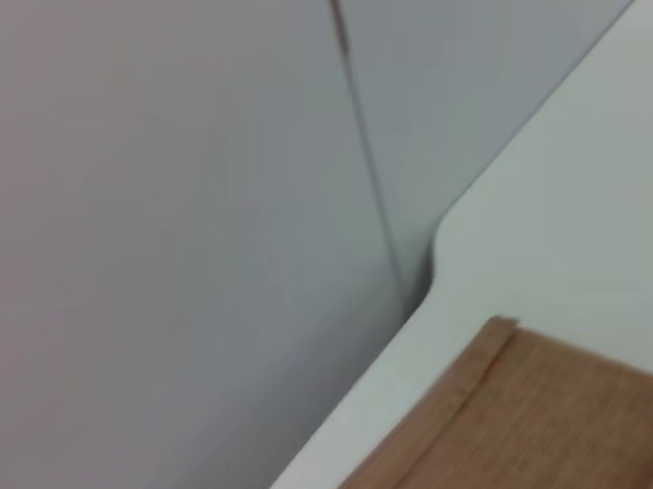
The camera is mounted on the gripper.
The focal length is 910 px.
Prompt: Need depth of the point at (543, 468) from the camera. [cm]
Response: About 30 centimetres.

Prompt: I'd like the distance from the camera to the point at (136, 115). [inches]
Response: About 12 inches.

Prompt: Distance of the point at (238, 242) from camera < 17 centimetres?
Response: No.

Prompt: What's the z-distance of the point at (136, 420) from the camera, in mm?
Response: About 329 millimetres.

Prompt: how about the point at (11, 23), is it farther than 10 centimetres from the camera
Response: Yes.

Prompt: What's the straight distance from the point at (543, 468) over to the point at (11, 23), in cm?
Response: About 21 centimetres.

